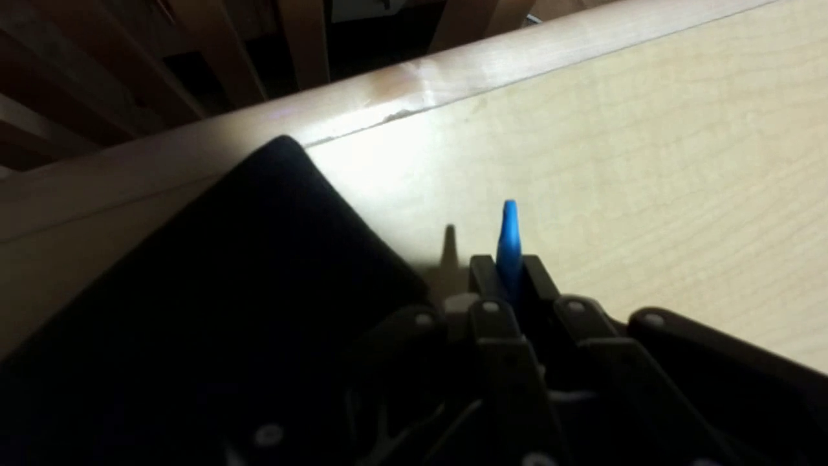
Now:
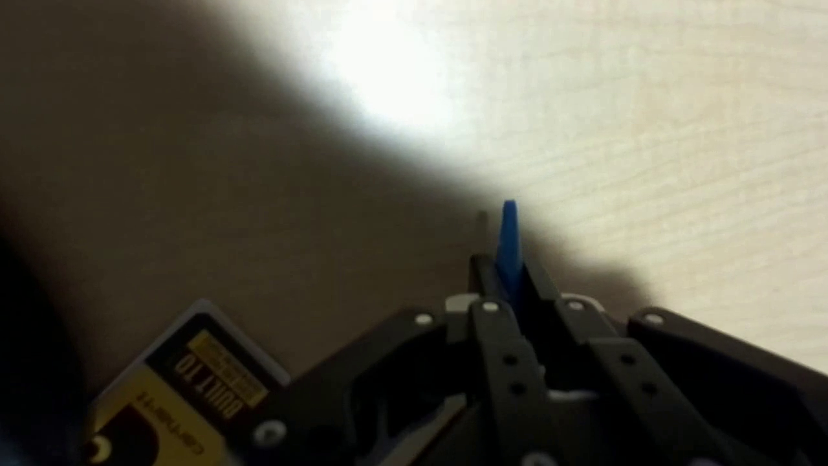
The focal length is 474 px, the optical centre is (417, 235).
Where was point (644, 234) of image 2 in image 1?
[782, 251]
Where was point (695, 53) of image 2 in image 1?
[793, 106]
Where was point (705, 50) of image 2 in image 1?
[799, 103]
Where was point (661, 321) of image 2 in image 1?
on the gripper
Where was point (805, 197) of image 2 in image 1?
out of view
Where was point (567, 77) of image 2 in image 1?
[708, 147]
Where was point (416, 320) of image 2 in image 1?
on the gripper
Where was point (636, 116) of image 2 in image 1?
[760, 164]
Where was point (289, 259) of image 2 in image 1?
hidden
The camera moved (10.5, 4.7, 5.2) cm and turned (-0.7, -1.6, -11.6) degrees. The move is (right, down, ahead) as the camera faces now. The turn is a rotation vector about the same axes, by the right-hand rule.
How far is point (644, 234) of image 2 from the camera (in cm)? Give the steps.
Match in image 1: (782, 251)
Lens distortion: small
Without the rotation = (782, 251) rotated by (0.7, 1.6, 11.6) degrees = (793, 321)
Shift in x = 793 - 644 = 149 px
Pixels from centre = 793 - 417 = 376 px
Depth = (focal length · move right - pixels from centre · move ahead) / shift = (474 · 10.5 - 376 · 5.2) / 149 = (4977 - 1955.2) / 149 = 3021.8 / 149 = 20.3 cm
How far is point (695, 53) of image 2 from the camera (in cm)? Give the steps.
Match in image 1: (793, 106)
Lens distortion: small
Without the rotation = (793, 106) rotated by (0.7, 1.6, 11.6) degrees = (836, 178)
Shift in x = 836 - 695 = 141 px
Pixels from centre = 836 - 417 = 419 px
Depth = (focal length · move right - pixels from centre · move ahead) / shift = (474 · 10.5 - 419 · 5.2) / 141 = (4977 - 2178.8) / 141 = 2798.2 / 141 = 19.8 cm
